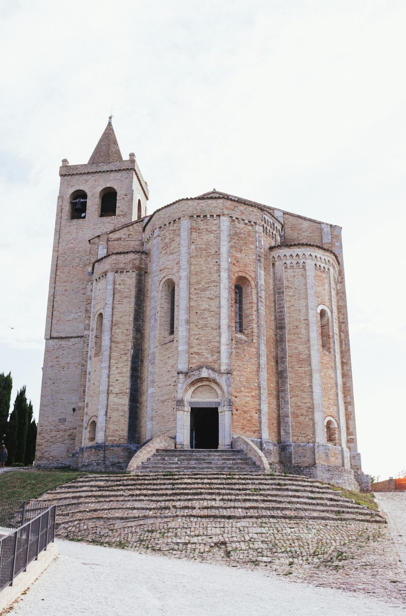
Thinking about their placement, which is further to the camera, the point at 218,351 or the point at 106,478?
the point at 218,351

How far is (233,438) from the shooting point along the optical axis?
68.5 ft

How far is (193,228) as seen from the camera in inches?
942

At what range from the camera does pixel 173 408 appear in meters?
21.9

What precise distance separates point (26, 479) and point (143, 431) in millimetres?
5296

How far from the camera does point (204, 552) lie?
11367 mm

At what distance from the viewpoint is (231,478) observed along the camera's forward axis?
16.7 meters

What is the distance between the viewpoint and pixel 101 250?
28688 millimetres

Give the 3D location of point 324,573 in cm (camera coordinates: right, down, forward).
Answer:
(201, 439, 970)

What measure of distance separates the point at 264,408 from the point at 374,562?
1183cm

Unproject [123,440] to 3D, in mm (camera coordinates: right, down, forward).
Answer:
(-3187, 5340, 23516)

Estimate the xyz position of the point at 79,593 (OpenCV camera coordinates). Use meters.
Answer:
(-1.72, 4.00, 8.20)

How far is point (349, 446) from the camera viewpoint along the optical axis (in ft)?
80.7

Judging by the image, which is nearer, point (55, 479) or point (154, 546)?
point (154, 546)

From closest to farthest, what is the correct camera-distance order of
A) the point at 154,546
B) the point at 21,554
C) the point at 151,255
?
the point at 21,554 → the point at 154,546 → the point at 151,255

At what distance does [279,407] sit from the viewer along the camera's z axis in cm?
2325

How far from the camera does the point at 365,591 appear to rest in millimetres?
8477

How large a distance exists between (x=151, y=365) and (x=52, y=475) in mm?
5783

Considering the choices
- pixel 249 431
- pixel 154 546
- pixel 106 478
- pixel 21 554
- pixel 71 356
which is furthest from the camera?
pixel 71 356

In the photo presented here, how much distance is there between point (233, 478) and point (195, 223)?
1116 cm

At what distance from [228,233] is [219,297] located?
278 cm

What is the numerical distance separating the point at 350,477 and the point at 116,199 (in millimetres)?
21125

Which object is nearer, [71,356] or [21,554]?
[21,554]
